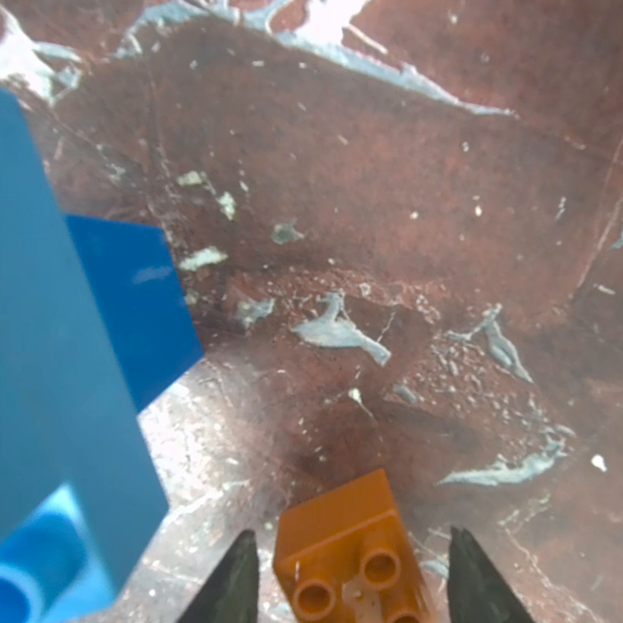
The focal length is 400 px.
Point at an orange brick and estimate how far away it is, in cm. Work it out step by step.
Position in the image: (347, 571)
Edges: (290, 603), (411, 550)
Apparent span = sqrt((411 - 290)^2 + (603 - 550)^2) = 132 px
Real span: about 2.8 cm
Depth = focal length * real span / apparent span = 400 * 2.8 / 132 = 8.5 cm
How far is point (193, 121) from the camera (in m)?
0.095
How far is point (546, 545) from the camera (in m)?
0.120
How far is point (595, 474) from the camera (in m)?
0.118
